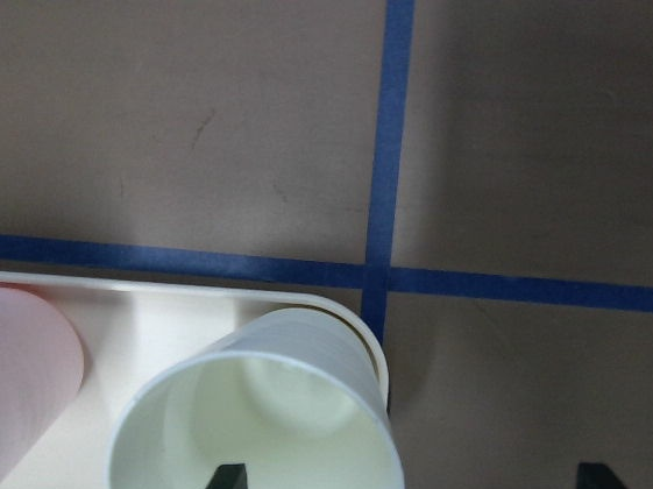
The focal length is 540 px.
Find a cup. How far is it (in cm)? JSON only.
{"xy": [281, 398], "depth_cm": 22.1}
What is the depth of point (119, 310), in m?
0.21
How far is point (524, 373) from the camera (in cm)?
21.9
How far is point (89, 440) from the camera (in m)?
0.23
